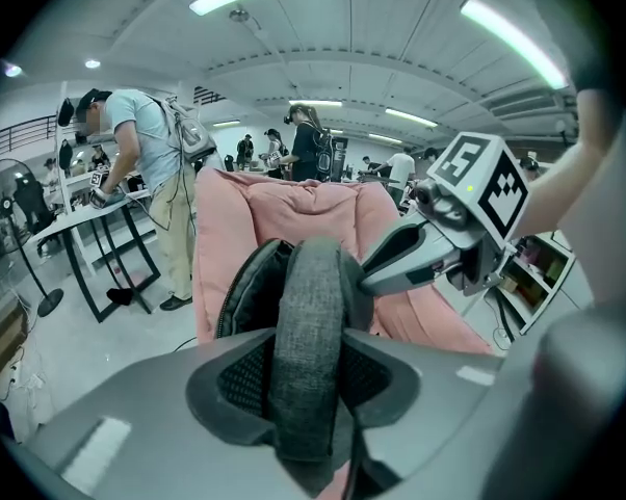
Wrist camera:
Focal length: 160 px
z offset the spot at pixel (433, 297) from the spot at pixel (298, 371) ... 32.9 cm.
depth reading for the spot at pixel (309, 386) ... 8.6 cm.
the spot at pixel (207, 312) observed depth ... 21.2 cm.
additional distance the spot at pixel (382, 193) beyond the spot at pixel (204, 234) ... 30.0 cm.
